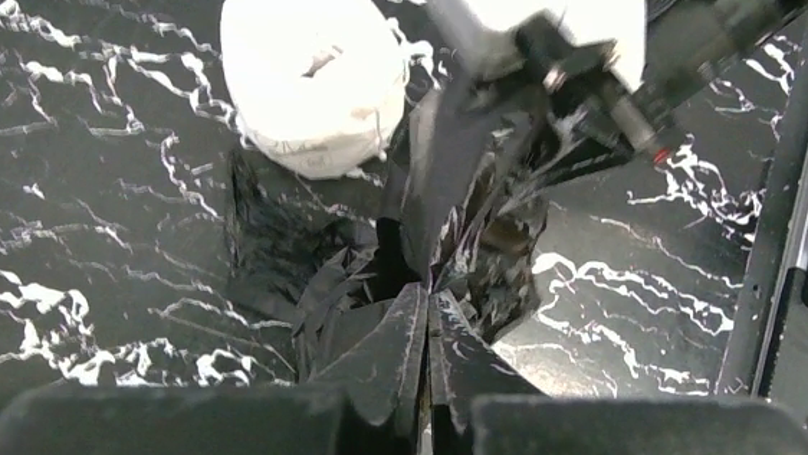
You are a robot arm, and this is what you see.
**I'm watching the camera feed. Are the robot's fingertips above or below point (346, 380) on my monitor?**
above

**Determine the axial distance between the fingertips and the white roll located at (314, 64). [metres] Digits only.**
0.262

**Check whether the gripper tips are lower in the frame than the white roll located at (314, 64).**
yes

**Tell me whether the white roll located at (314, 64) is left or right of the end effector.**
left

